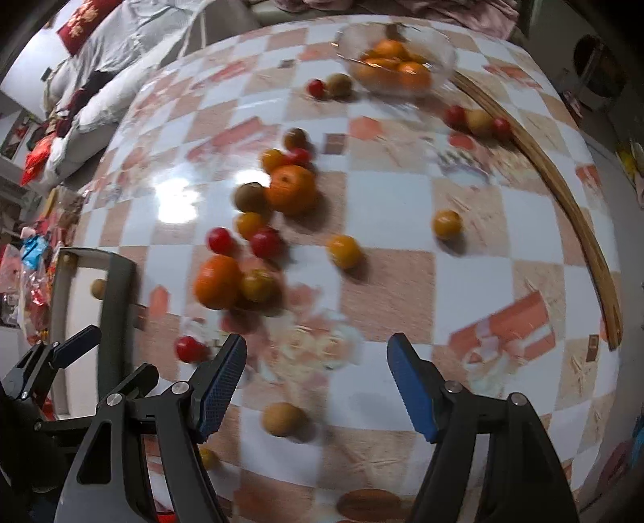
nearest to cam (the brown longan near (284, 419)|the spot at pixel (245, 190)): The brown longan near (284, 419)
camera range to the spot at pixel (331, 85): 0.188 m
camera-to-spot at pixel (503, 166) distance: 0.157 m
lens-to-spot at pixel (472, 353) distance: 0.139 m
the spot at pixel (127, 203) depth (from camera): 0.241 m
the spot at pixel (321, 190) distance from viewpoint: 0.184 m
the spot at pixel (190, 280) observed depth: 0.194 m
